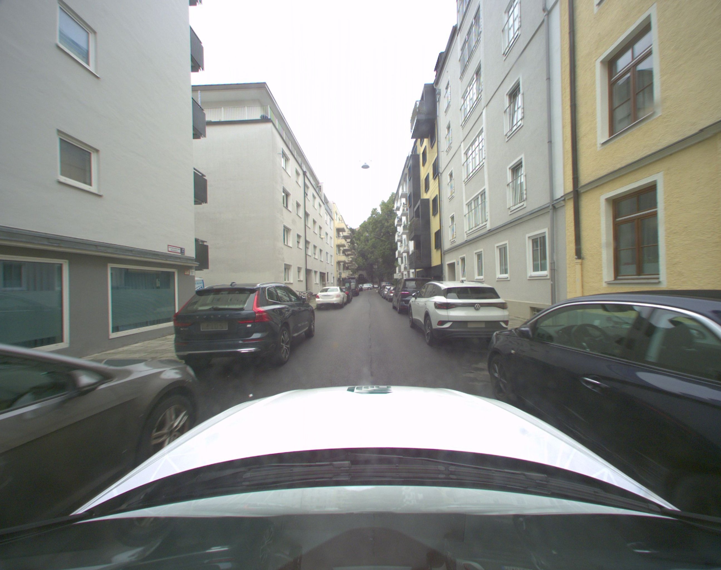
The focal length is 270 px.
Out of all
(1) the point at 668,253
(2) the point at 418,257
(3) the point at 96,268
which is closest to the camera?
(1) the point at 668,253

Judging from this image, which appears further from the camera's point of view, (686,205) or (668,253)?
(668,253)

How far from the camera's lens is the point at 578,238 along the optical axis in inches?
286

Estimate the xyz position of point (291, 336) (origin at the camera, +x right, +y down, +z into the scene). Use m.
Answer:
(-1.64, 1.16, 5.98)

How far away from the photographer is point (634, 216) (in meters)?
5.96

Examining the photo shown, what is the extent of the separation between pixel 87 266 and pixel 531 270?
12.6 m

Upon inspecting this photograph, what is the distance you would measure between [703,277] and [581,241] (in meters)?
2.73

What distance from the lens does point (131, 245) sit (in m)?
7.16

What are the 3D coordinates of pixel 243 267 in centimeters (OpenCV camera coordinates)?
(-804, -103, 1782)

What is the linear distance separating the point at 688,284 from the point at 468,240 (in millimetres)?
10793

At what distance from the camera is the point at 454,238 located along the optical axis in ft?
58.7

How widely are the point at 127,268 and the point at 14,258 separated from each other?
7.44 feet

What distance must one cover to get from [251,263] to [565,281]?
1670 centimetres

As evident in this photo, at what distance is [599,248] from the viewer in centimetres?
672

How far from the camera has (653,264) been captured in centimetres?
560

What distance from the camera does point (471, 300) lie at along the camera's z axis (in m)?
6.02

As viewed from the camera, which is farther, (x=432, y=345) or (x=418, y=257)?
(x=418, y=257)

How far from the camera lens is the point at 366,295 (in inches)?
1557

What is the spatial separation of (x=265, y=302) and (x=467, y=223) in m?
13.3

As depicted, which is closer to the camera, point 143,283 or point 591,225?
point 591,225

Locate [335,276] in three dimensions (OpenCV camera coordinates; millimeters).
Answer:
(-4950, -1182, 44240)

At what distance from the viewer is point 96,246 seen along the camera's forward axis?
246 inches

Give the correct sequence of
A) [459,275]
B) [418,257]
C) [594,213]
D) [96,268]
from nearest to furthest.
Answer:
[96,268]
[594,213]
[459,275]
[418,257]
